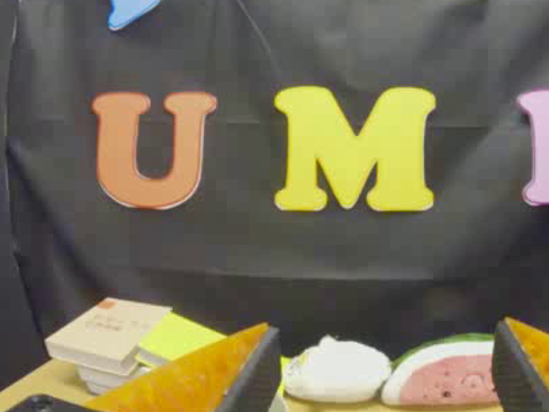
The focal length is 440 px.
**What depth does the camera see the watermelon-slice cushion at pixel (445, 374) at (cm)?**
About 61.4 cm

**Distance of the watermelon-slice cushion at pixel (445, 374) relative to the point at (406, 125) (cm)?**
About 53.8 cm

**Camera-to-point at (127, 172) range (cm)?**
About 98.1 cm

**How far back from the lens is the point at (406, 125) (cm)?**
About 81.8 cm

**Compare the depth of the point at (193, 272) and the point at (415, 42). Which is farther?**
The point at (193, 272)

**Please determine how far apart the point at (127, 172) and the point at (214, 136) are. I need it in cm.**
About 24.0 cm

**Depth of the point at (214, 136) from the viewer (cm)?**
About 92.0 cm

